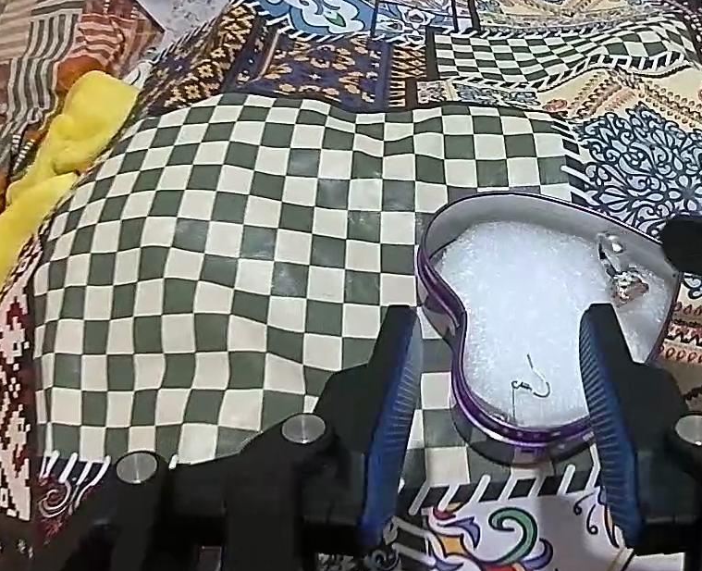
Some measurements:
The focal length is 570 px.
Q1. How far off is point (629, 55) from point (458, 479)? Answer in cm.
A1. 28.8 cm.

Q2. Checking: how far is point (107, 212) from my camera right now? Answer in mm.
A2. 246 mm.

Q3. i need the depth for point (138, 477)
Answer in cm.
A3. 8.1 cm.

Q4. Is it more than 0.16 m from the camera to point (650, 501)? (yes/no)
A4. No.

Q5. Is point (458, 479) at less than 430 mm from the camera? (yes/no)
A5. Yes.

